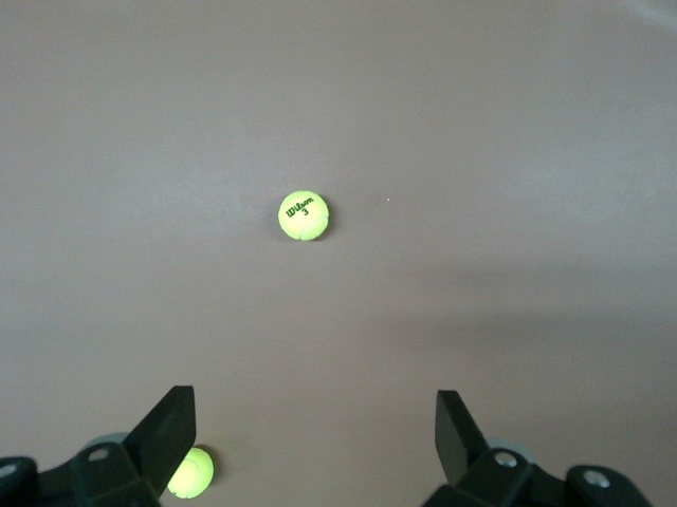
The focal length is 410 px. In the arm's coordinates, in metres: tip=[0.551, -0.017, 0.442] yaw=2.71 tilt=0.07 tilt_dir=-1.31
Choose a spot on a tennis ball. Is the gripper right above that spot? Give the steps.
Tennis ball: at (304, 211)
Where the gripper would land: (348, 288)
Offset right in the picture ≈ -0.054 m
Offset up in the picture ≈ 0.110 m
Picture right, in the arm's axes = (cos(yaw), sin(yaw)) = (cos(2.71), sin(2.71)) = (-0.908, 0.418)
Picture up, in the arm's axes = (-sin(yaw), cos(yaw)) = (-0.418, -0.908)
Move = offset right * picture right + offset up * picture up = -0.054 * (-0.908, 0.418) + 0.110 * (-0.418, -0.908) = (0.003, -0.122) m
New position = tip + move = (0.551, -0.017) + (0.003, -0.122) = (0.554, -0.139) m
Distance to move = sqrt(0.003^2 + (-0.122)^2) = 0.122 m
Lined up (within 0.02 m)? 0.122 >= 0.02, so no
